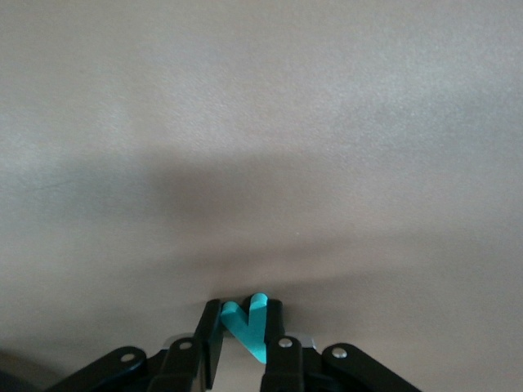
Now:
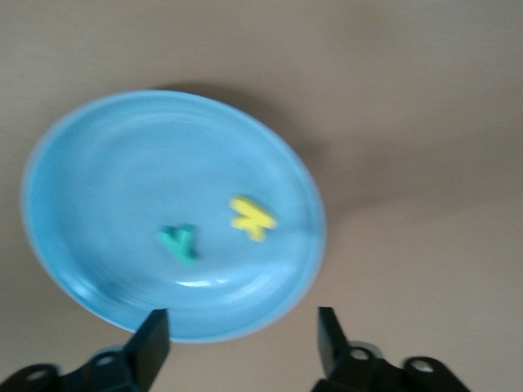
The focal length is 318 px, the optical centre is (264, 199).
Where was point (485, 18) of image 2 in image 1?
[317, 331]
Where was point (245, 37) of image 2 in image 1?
[46, 316]
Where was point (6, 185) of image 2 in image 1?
out of view
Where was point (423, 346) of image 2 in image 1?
out of view
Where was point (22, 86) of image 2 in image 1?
out of view
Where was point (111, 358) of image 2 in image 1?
on the gripper
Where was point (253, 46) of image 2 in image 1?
[55, 324]
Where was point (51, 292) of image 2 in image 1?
out of view
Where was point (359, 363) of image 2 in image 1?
on the gripper
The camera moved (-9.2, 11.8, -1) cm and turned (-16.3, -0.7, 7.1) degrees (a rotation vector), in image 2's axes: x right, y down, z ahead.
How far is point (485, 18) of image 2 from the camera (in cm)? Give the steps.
Same point in image 1: (317, 331)
Lens distortion: small
Without the rotation = (317, 331) rotated by (16.3, 0.7, -7.1) degrees = (327, 227)
Parallax in y = 227 - 18 = 209 px
Pixels from centre = 227 - 199 = 28 px
Depth = (focal length * move down - pixels from centre * move ahead) / parallax = (318 * 11.8 - 28 * (-1)) / 209 = (3752.4 - (-28)) / 209 = 3780.4 / 209 = 18.1 cm
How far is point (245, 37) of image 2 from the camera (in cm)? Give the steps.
Same point in image 1: (46, 316)
Lens distortion: small
Without the rotation = (46, 316) rotated by (16.3, 0.7, -7.1) degrees = (76, 244)
Parallax in y = 244 - 37 = 207 px
Pixels from centre = 244 - 199 = 45 px
Depth = (focal length * move down - pixels from centre * move ahead) / parallax = (318 * 11.8 - 45 * (-1)) / 207 = (3752.4 - (-45)) / 207 = 3797.4 / 207 = 18.3 cm
